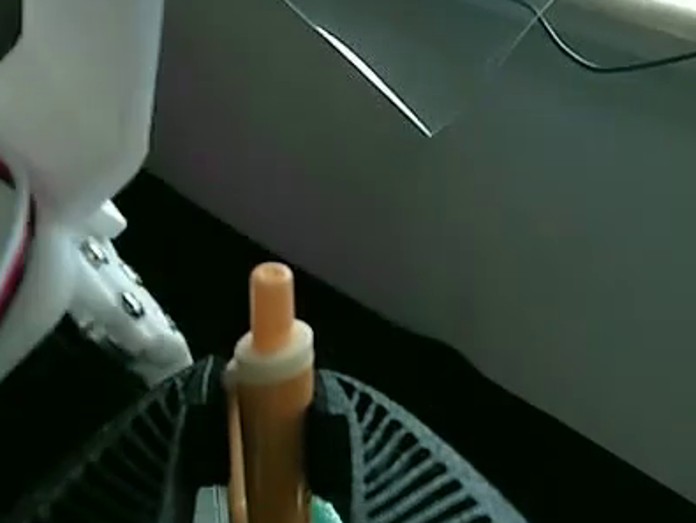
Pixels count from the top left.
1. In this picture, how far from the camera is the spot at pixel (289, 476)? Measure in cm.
I'd estimate 12.9 centimeters.
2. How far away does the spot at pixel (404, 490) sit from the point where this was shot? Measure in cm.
I'd say 10.1 centimeters.
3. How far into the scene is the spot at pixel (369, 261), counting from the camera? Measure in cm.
Close to 58.6 centimeters.
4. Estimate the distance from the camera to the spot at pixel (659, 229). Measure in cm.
I'd say 43.4 centimeters.
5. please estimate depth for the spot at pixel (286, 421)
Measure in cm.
Maybe 12.4 centimeters.
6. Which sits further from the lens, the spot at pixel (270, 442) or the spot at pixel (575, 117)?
The spot at pixel (575, 117) is the farther one.
